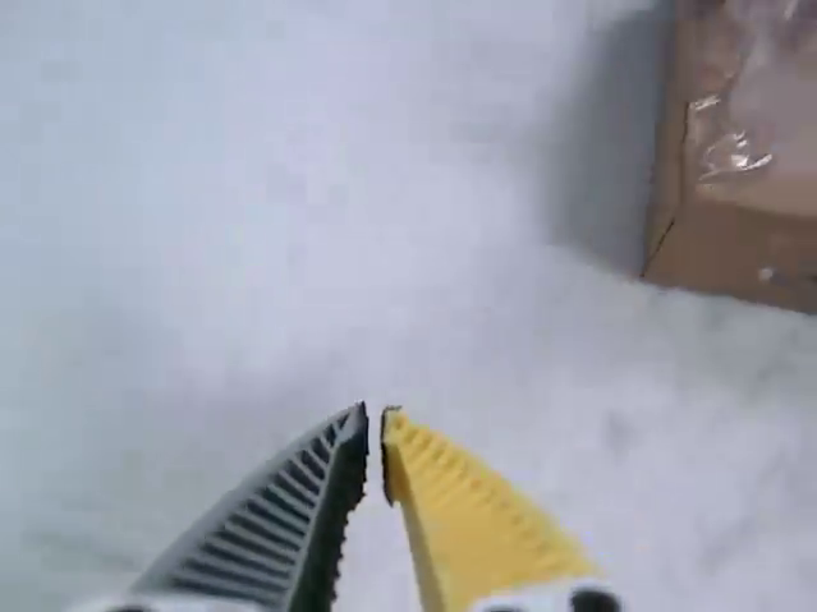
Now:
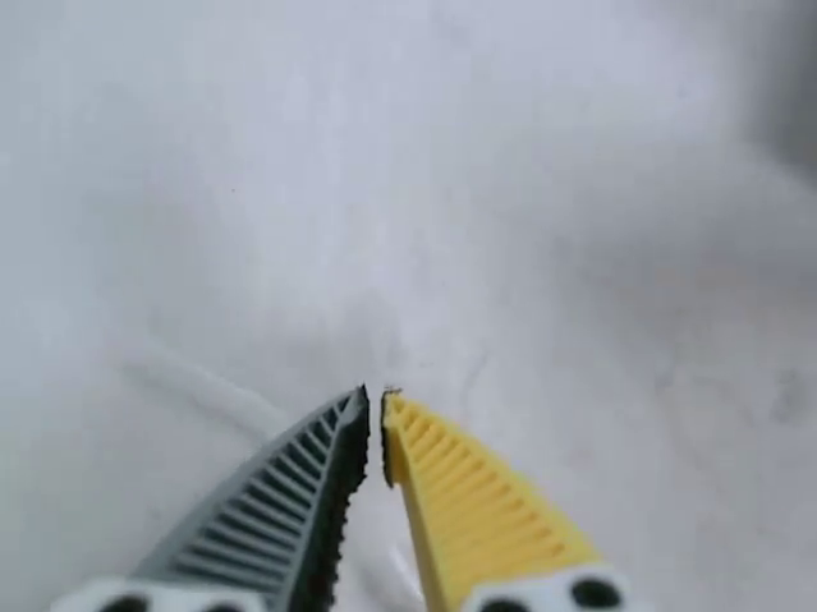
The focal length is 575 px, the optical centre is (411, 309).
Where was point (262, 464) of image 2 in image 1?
on the gripper
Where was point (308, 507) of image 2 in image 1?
on the gripper
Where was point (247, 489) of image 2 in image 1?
on the gripper
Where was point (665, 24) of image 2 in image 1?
[453, 169]
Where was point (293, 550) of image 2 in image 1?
on the gripper
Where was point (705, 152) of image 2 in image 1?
[499, 268]
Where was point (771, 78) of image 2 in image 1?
[540, 197]
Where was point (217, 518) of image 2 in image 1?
on the gripper
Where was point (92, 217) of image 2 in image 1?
out of view
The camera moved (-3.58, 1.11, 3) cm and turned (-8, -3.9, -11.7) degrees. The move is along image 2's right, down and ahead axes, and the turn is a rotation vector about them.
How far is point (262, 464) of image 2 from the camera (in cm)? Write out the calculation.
Same point in image 1: it moves with the camera, so can't triangulate
Depth by eye ~ 10.1 cm
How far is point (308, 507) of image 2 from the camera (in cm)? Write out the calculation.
Same point in image 1: it moves with the camera, so can't triangulate
Depth by eye ~ 9.4 cm
